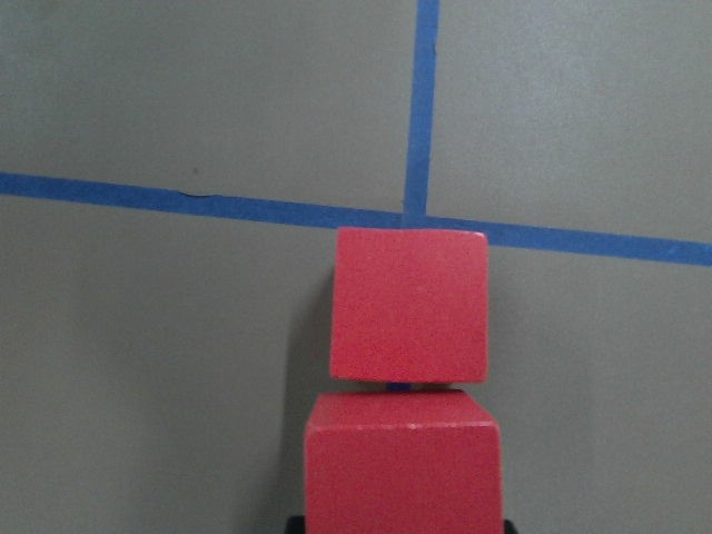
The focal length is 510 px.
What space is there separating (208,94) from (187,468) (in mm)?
161

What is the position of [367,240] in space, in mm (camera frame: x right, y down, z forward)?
(4, -8, 170)

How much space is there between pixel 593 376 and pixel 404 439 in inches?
4.50

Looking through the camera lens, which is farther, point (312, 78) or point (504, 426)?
point (312, 78)

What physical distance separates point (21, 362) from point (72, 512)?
0.066 m

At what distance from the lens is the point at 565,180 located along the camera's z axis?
221mm

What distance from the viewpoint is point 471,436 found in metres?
0.133

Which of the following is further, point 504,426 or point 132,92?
point 132,92

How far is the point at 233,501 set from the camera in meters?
0.206

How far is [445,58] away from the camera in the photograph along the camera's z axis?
0.230 meters

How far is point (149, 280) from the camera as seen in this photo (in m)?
0.219

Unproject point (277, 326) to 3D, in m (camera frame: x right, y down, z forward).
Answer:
(-0.033, 0.026, 0.215)

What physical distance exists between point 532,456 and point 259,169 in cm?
16.5

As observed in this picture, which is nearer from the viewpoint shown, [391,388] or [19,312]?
[391,388]

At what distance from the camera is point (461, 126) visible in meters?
0.225

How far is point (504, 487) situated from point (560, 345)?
2.43 inches

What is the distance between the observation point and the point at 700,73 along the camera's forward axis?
0.742ft

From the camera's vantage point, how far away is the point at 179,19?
236 mm

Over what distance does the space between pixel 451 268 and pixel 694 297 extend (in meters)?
0.120

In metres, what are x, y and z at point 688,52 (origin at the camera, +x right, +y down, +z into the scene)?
(0.148, -0.095, 0.228)

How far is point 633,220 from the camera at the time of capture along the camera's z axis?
8.58 inches
